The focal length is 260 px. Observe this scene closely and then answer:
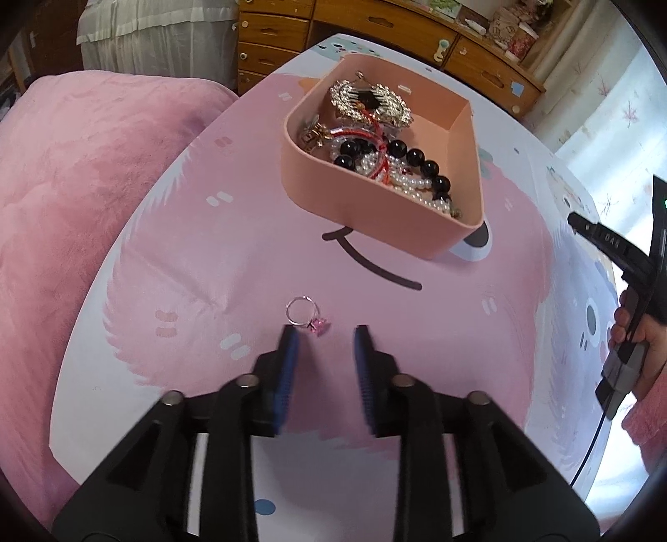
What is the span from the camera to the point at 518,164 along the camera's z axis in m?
0.258

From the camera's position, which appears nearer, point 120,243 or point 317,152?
point 120,243

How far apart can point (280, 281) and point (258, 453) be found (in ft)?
0.325

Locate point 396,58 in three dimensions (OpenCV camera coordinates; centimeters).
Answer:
(11.4, -33.3, 31.1)

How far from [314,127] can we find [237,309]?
0.128 meters

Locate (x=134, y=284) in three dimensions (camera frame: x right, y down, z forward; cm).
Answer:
(-11.7, 1.4, 12.3)

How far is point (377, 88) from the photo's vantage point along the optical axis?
0.635ft

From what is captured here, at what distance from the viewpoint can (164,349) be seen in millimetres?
114

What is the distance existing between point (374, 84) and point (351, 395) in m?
0.276

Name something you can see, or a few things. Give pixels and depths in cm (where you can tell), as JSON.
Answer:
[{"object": "pink-stone ring", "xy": [309, 317]}, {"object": "table", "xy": [166, 249], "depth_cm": 13.5}]

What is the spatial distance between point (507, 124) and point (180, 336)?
511 mm

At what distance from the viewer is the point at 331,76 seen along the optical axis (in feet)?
0.550

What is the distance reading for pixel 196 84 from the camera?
1.275 ft

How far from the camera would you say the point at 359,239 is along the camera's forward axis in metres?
0.162

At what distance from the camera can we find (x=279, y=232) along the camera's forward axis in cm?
15.3

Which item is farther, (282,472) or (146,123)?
(146,123)

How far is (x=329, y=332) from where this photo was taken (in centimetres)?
13.6

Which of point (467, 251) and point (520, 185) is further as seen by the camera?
point (520, 185)
